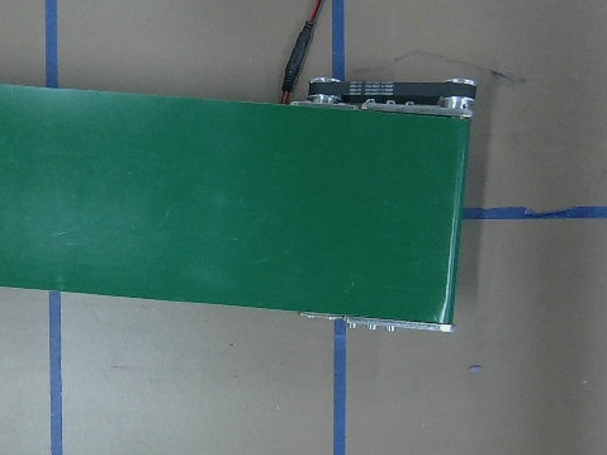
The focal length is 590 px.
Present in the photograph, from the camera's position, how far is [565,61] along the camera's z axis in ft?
1.661

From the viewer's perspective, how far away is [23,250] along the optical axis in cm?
42.6

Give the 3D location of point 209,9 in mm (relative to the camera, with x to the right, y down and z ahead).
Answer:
(-79, -184, 500)

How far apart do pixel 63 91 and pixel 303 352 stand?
0.282m

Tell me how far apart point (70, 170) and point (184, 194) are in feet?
0.285

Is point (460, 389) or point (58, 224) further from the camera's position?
point (460, 389)

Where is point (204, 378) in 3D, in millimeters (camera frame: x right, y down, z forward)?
(-85, 130, 497)

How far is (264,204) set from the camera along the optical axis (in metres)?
0.432

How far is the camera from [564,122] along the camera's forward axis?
19.92 inches

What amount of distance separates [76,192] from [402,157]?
24.1 centimetres

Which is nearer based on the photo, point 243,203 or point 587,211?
point 243,203

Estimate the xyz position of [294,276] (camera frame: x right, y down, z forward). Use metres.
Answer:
(-0.007, 0.036, 0.430)

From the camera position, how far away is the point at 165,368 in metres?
0.496

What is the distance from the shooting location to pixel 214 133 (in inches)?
17.03

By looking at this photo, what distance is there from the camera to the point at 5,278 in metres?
0.424

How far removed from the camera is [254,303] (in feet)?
1.402

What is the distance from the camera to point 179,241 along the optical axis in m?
0.429

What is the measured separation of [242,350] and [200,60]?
0.819 ft

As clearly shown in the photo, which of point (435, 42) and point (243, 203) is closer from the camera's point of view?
point (243, 203)

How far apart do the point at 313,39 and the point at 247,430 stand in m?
0.338

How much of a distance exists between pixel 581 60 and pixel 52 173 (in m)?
0.437
